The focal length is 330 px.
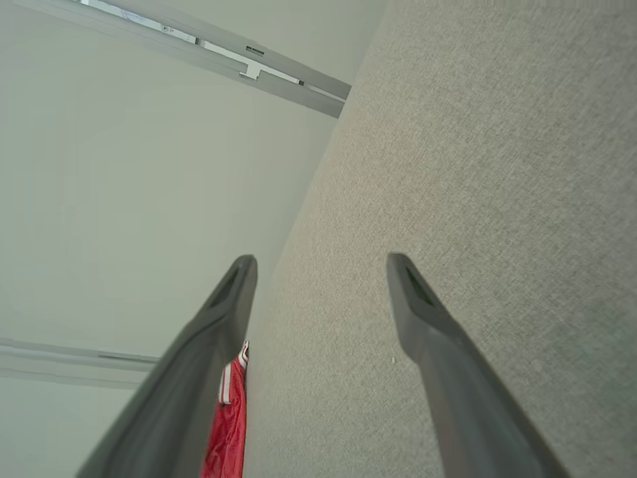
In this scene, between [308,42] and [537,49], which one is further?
[308,42]

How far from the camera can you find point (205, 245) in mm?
894

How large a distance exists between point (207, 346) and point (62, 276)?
1.065 meters

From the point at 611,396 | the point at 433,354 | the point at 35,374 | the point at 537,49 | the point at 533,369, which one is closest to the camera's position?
the point at 433,354

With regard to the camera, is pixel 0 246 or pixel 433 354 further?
pixel 0 246

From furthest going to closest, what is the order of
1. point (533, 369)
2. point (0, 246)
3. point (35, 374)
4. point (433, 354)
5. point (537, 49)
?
point (35, 374), point (0, 246), point (537, 49), point (533, 369), point (433, 354)

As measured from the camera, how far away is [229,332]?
84 mm

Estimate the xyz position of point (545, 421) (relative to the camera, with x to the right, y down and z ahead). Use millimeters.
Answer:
(91, 73, 129)

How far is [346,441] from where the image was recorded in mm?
241

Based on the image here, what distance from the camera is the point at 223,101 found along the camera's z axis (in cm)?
69.0

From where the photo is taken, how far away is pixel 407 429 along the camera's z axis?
7.51 inches

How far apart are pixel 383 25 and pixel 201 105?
465 mm

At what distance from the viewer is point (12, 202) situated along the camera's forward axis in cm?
74.2

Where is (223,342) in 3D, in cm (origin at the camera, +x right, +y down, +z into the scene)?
(-2.4, 2.6, 8.1)

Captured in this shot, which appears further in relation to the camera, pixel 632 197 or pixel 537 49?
pixel 537 49

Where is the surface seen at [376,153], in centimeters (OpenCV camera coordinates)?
(5.0, -7.3, 28.3)

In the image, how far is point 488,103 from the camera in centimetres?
18.0

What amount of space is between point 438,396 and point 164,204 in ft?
2.787

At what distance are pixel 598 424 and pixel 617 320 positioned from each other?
0.038 meters

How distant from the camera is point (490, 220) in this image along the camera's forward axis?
0.539ft

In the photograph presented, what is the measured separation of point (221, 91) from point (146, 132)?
0.192m

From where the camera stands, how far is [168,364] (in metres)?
0.069

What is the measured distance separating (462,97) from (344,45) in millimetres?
557
